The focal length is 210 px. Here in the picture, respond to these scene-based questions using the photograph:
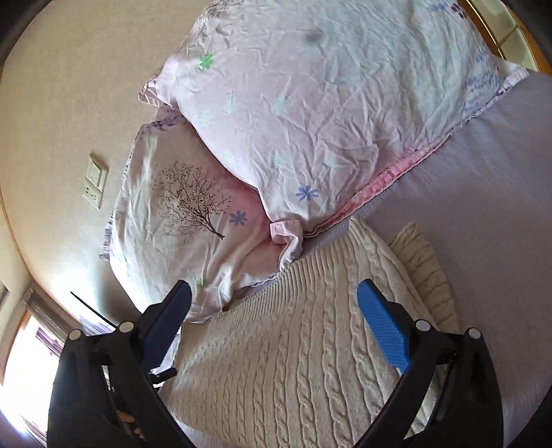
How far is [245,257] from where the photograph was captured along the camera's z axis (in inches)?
12.55

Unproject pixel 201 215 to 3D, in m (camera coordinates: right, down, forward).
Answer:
(-0.106, -0.015, 0.297)

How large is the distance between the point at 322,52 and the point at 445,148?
0.535 ft

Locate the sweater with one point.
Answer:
(293,345)

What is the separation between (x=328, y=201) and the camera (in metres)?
0.233

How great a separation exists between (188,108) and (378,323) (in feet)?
1.018

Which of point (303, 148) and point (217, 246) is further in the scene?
point (217, 246)

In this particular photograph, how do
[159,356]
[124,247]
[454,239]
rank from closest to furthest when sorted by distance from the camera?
[159,356] < [454,239] < [124,247]

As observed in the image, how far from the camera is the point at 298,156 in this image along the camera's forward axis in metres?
0.211

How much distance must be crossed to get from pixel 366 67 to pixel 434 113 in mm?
82

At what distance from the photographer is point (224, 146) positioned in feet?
0.802

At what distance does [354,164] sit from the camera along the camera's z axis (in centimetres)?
19.8

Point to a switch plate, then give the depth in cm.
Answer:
(95, 179), 44.2 cm

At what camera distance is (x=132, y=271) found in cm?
35.4

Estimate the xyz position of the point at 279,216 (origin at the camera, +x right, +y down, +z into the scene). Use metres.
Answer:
(0.007, -0.011, 0.280)

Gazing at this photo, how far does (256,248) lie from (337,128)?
0.208 metres

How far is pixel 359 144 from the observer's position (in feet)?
0.607

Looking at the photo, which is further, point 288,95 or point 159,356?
point 288,95

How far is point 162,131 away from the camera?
0.925ft
